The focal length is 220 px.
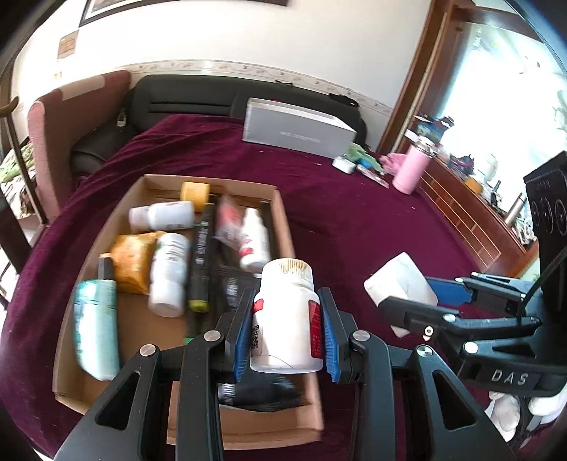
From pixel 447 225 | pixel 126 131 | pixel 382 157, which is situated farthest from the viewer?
pixel 126 131

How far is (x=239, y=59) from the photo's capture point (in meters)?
1.16

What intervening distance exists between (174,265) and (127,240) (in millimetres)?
68

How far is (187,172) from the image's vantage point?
0.34m

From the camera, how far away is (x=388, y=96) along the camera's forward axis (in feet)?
4.76

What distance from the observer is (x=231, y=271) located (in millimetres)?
192

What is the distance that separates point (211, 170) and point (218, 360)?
1.170 feet

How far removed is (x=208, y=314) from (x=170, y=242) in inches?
3.02

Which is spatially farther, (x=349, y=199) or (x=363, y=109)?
(x=363, y=109)

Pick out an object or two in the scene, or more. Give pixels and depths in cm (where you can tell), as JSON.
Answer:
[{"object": "dark pen-like stick", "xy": [200, 255], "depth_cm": 19.3}, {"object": "yellow jar", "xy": [195, 193], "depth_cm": 24.8}, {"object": "orange pouch", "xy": [132, 262], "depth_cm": 16.1}, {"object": "teal tube", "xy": [96, 326]}, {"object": "cardboard tray", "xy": [280, 213], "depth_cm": 26.8}, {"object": "white pill bottle", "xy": [285, 319], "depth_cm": 9.2}]

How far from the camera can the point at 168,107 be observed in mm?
1105

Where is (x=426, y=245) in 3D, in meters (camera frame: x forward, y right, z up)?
(0.382, 0.296, -0.012)

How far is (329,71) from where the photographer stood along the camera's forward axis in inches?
51.32

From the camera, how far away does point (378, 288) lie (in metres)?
0.13

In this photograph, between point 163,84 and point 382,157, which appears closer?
point 382,157

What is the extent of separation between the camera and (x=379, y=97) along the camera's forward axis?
1.46 m

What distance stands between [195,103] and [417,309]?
5.099 ft

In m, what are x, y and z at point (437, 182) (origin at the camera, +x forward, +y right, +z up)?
(0.976, 0.865, 0.321)
